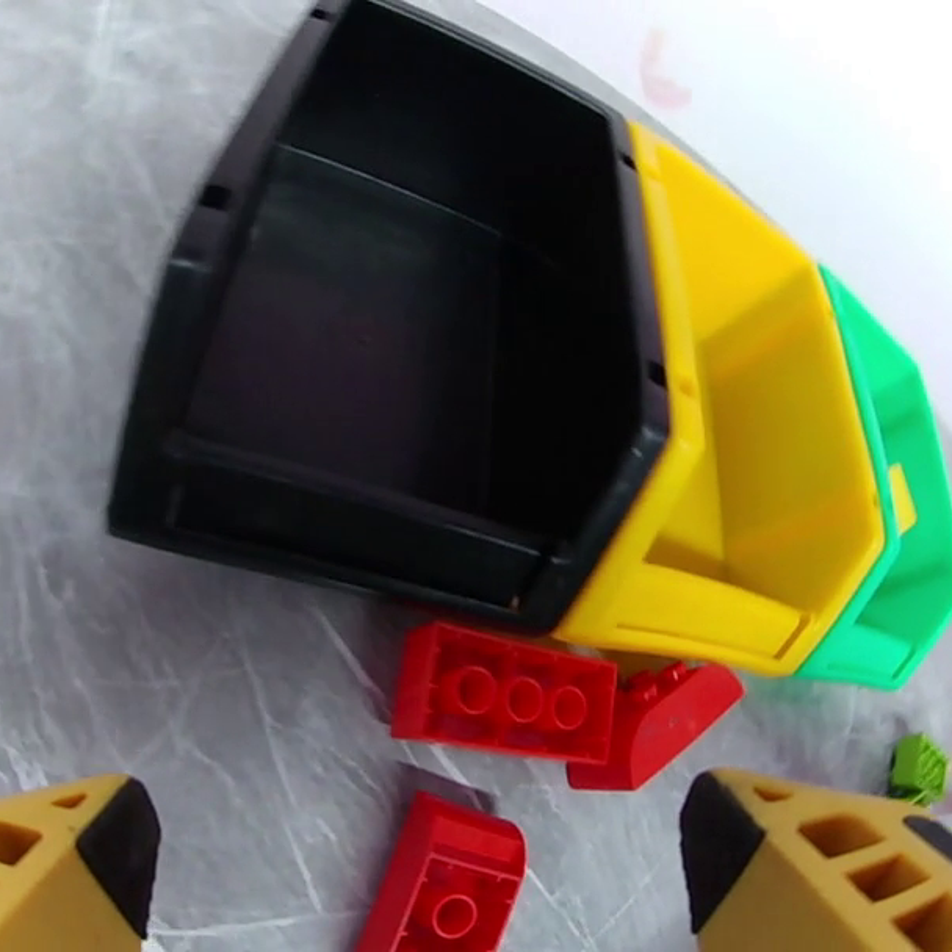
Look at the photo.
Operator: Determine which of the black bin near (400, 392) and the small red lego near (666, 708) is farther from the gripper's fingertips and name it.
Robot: The black bin
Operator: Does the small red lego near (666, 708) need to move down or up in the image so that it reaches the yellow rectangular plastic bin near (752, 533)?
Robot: Up
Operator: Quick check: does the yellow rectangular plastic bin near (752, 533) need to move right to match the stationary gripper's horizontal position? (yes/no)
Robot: No
